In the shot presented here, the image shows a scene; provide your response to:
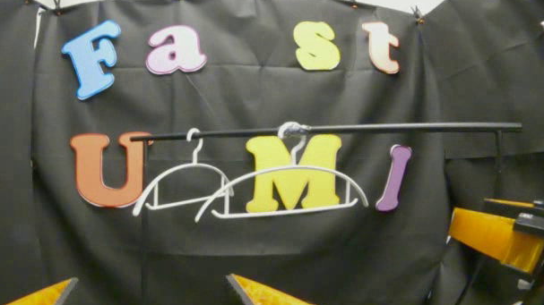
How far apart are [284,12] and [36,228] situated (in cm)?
128.2

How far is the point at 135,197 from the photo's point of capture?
2.663ft

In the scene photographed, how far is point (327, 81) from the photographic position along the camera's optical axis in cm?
97.6

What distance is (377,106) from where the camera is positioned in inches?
39.44

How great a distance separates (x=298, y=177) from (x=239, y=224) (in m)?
0.244

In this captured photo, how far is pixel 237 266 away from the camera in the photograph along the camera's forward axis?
2.795 feet

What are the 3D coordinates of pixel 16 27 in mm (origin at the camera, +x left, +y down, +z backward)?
(830, -540, -613)

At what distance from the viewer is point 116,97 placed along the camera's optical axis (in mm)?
829

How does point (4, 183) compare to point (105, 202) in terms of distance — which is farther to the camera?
point (105, 202)

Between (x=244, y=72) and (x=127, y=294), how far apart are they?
96.0 centimetres

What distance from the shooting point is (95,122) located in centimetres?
81.1

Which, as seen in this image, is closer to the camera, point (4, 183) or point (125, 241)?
point (4, 183)

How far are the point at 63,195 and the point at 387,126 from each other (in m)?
0.930

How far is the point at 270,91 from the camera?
0.939m

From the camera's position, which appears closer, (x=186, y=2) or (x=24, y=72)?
(x=24, y=72)

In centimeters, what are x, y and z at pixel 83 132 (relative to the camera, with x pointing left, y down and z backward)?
(61.3, -8.0, -79.4)

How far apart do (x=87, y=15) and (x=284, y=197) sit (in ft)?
3.419

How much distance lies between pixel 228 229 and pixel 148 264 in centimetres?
29.4

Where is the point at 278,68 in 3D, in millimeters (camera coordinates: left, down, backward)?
(-38, -322, -958)

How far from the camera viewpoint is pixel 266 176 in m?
0.892

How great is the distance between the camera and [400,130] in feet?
1.416
